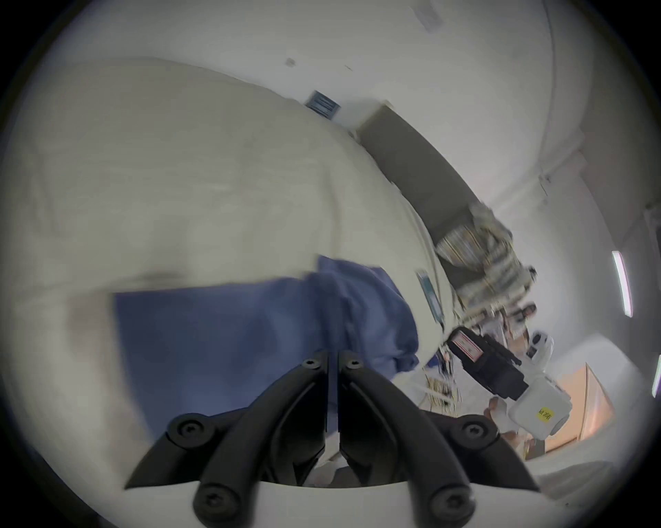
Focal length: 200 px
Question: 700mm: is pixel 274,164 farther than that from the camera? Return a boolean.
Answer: False

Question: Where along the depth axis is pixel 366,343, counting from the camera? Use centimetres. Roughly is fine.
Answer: Close to 24cm.

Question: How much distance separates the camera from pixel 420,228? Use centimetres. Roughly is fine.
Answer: Somewhere near 74cm.

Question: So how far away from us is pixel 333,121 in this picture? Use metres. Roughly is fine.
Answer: Depth: 0.99m.

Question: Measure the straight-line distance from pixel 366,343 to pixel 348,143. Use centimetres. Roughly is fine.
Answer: My estimate is 90cm.

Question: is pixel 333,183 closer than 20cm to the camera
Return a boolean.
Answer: False

